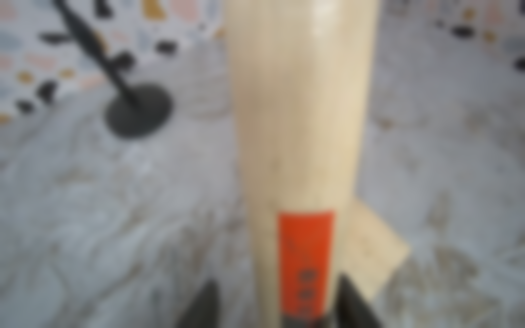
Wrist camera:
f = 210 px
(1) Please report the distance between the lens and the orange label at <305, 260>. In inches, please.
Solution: About 2.4 in
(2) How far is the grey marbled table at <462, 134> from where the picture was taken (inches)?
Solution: About 12.2 in
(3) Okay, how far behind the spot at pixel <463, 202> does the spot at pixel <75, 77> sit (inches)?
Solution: About 7.1 in
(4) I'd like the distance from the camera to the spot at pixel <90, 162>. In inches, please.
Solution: About 13.6 in
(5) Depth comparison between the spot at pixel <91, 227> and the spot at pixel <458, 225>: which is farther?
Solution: The spot at pixel <91, 227>
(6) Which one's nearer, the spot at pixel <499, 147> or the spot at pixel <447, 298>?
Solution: The spot at pixel <447, 298>
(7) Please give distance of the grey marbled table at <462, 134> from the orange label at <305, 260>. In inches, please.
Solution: About 15.2 in
